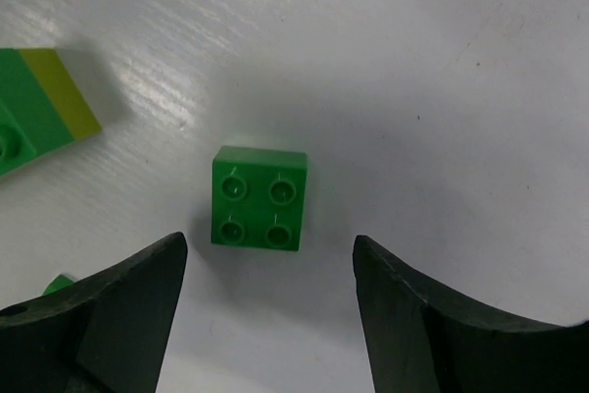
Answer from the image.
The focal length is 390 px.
### To shift the view from the green-on-yellow-green stacked lego near [8, 119] toward the small dark green square lego near [259, 198], should the camera pan right or left?
right

### Suppose the picture is spun 180°: on which side of the green-on-yellow-green stacked lego near [8, 119] does the small dark green square lego near [259, 198] land, left or right?
left

### If this image were a map with north pointing up, which of the small dark green square lego near [259, 198] or the green-on-yellow-green stacked lego near [8, 119] would lie further north?
the green-on-yellow-green stacked lego

